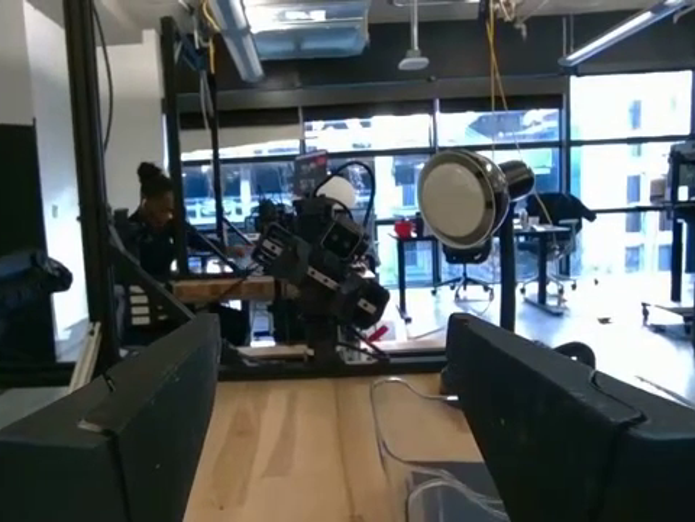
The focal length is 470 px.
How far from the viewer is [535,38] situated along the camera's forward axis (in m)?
4.521

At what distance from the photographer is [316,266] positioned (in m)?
0.623

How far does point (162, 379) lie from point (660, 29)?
5621 mm

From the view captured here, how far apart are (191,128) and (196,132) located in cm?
5.1

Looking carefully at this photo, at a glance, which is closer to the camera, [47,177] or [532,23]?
[47,177]

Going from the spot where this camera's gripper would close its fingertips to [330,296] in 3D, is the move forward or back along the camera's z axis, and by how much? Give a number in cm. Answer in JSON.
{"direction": "forward", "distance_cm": 51.2}

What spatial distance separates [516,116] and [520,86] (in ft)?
0.904

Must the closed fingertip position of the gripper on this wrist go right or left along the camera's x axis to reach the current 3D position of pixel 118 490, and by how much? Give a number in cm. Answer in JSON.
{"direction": "left", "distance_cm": 2.8}

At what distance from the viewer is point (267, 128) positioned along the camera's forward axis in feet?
14.869

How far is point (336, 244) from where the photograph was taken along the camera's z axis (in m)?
0.646

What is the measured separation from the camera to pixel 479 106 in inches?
180.07

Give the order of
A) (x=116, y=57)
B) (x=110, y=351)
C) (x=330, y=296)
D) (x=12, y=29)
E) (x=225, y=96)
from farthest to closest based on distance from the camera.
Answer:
1. (x=225, y=96)
2. (x=116, y=57)
3. (x=12, y=29)
4. (x=110, y=351)
5. (x=330, y=296)

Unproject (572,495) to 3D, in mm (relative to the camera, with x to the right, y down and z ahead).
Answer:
(32, 34, 71)

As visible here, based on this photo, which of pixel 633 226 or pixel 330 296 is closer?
pixel 330 296

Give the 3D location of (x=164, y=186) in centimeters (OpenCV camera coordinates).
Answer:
(-91.7, -37.3, 228.6)

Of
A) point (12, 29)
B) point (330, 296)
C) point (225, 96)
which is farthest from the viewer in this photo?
point (225, 96)

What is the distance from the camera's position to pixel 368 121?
456.3 cm

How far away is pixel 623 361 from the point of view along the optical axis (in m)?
3.378

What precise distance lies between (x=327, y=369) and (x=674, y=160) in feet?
13.971

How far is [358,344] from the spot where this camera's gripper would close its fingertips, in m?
0.712

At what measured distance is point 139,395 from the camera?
0.066m

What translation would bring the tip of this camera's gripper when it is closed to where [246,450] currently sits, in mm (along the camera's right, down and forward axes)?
(-120, 206, 442)

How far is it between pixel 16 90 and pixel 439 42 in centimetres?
356.2

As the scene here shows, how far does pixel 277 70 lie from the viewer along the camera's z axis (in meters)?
4.502

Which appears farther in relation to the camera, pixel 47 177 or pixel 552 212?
pixel 552 212

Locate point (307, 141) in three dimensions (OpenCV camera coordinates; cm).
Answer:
(-39.5, -115.1, 455.7)

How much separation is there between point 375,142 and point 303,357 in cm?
398.8
